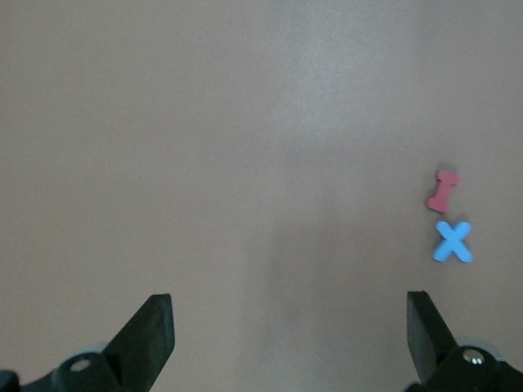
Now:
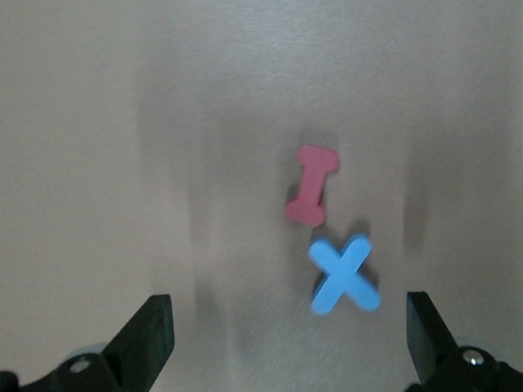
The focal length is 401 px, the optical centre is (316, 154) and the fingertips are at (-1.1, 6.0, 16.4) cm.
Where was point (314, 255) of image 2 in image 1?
[440, 228]
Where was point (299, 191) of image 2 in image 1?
[436, 193]
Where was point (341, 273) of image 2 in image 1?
[453, 240]
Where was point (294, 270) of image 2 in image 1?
[425, 236]
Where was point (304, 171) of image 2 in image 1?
[440, 183]
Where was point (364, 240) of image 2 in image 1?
[468, 223]
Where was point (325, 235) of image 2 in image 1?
[446, 219]
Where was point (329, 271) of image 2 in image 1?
[446, 238]
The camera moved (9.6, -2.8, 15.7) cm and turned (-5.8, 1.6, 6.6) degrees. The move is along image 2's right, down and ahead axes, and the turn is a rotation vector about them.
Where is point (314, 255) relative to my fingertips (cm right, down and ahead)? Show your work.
In image 1: (440, 228)
Lens distortion: small
With the camera's turn undone = (440, 228) rotated by (5.8, -1.6, -6.6) degrees = (432, 173)
Parallax in x = 432 - 314 = 118 px
Pixels from centre = 432 - 316 = 116 px
Depth = (focal length * move right - pixels from centre * move ahead) / parallax = (401 * 9.6 - 116 * 15.7) / 118 = (3849.6 - 1821.2) / 118 = 2028.4 / 118 = 17.2 cm
Right of the camera = (x - centre x) * depth / focal length = (314 - 316) * 17.2 / 401 = -0.1 cm
Down from the camera = (y - centre y) * depth / focal length = (255 - 154) * 17.2 / 401 = 4.3 cm
Offset = (right, down, depth) - fingertips = (-0.1, 4.3, 17.2) - (-1.1, 6.0, 16.4) = (1.0, -1.7, 0.8) cm
Would the fingertips close on that exact spot? maybe
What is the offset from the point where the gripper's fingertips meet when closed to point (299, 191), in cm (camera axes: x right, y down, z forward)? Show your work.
In image 1: (436, 193)
Lens distortion: small
With the camera's turn undone = (436, 193) rotated by (5.8, -1.6, -6.6) degrees = (425, 139)
Parallax in x = 425 - 299 = 126 px
Pixels from centre = 425 - 316 = 109 px
Depth = (focal length * move right - pixels from centre * move ahead) / parallax = (401 * 9.6 - 109 * 15.7) / 126 = (3849.6 - 1711.3) / 126 = 2138.3 / 126 = 17.0 cm
Right of the camera = (x - centre x) * depth / focal length = (299 - 316) * 17.0 / 401 = -0.7 cm
Down from the camera = (y - centre y) * depth / focal length = (191 - 154) * 17.0 / 401 = 1.6 cm
Offset = (right, down, depth) - fingertips = (-0.7, 1.6, 17.0) - (-1.1, 6.0, 16.4) = (0.4, -4.4, 0.6) cm
Would the fingertips close on that exact spot? no
